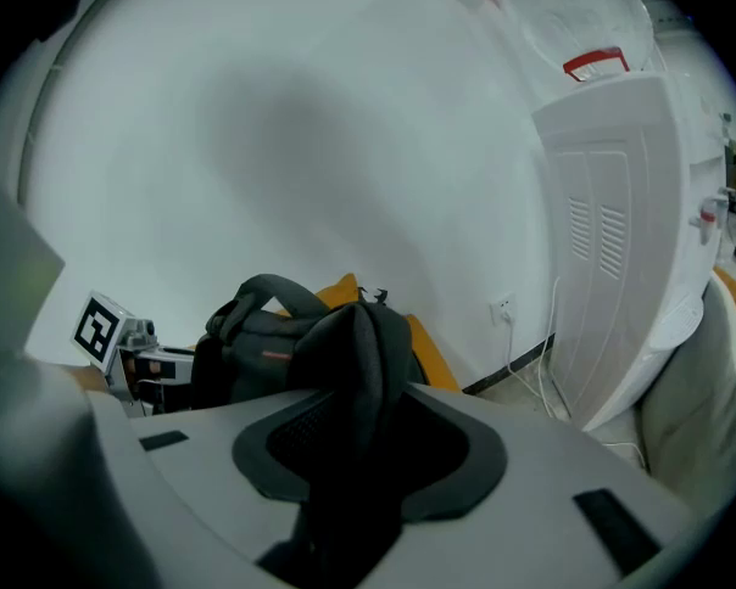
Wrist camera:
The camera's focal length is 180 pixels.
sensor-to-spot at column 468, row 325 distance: 0.454 metres
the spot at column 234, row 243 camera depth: 0.324 metres
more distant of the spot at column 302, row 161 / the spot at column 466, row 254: the spot at column 466, row 254
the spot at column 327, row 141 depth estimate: 0.266 metres
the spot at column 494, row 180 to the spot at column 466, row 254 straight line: 0.174 metres
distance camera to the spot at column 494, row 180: 0.304 metres
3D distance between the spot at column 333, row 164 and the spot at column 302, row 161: 0.056 metres
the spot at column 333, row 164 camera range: 0.283 metres
